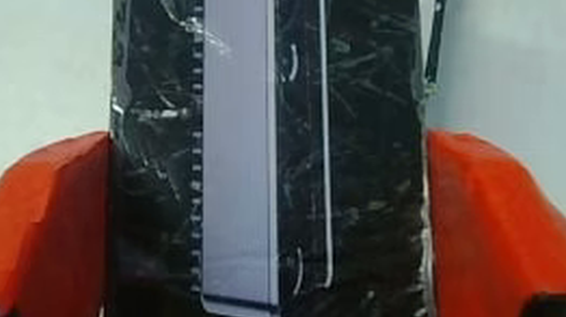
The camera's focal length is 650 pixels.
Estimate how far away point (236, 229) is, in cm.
11.4
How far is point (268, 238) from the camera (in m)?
0.113
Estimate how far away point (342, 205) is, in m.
0.114
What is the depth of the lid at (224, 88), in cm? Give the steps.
Physical size ~ 5.7 cm
Opposite edges: (114, 92), (423, 81)
Size in pixels = sqrt((423 - 114)**2 + (92 - 81)**2) = 309 px
Distance from the camera = focal length * physical size / size in pixels = 650 * 5.7 / 309 = 12.0 cm
